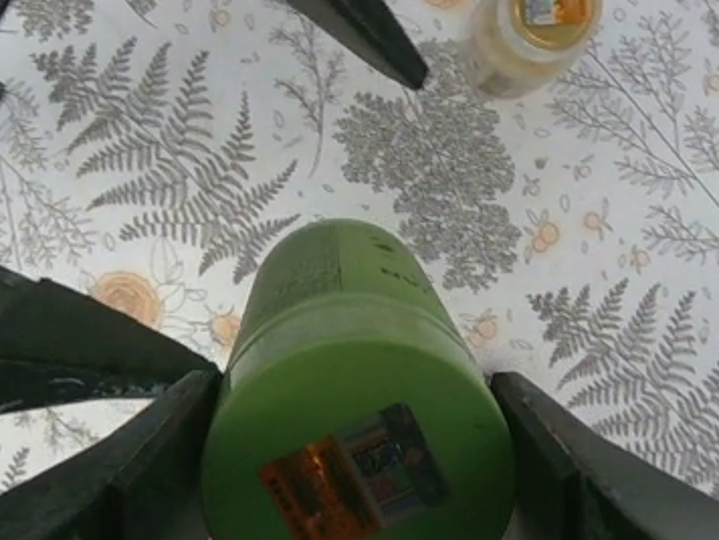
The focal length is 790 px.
the point at <503, 166> distance from lens: 417 millimeters
greater camera distance (the point at <457, 152>, the point at <251, 367>): the point at <457, 152>
lens-to-point at <445, 490> distance: 121 millimeters
estimated 3D distance, the point at <289, 415> to the point at <503, 166>: 320 millimeters
the point at <289, 415> distance from lens: 118 millimeters
closer to camera (the point at <291, 508> vs the point at <396, 71>): the point at <291, 508>
